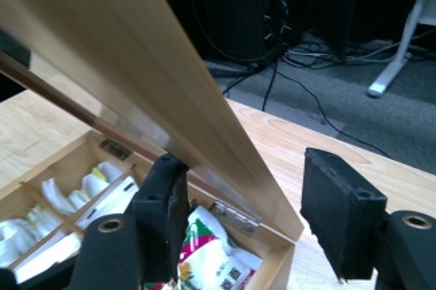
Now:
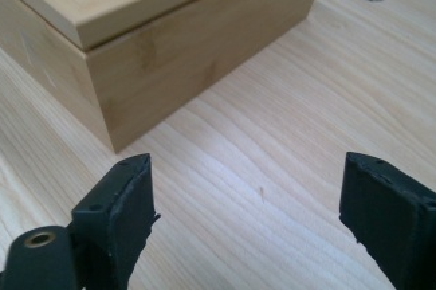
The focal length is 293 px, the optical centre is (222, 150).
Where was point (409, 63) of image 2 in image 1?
out of view
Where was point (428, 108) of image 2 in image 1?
out of view
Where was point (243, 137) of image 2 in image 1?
out of view
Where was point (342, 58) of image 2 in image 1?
out of view
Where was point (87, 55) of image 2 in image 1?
out of view
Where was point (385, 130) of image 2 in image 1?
out of view
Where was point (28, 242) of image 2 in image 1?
on the gripper
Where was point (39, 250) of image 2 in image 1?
on the gripper
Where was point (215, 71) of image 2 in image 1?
out of view
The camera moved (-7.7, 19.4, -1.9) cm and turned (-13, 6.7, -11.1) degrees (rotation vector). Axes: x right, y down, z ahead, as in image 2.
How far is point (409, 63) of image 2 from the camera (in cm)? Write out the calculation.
Match in image 1: out of view, so can't triangulate
Depth ≈ 26.9 cm
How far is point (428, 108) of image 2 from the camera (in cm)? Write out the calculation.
Match in image 1: out of view, so can't triangulate
Depth ≈ 23.9 cm
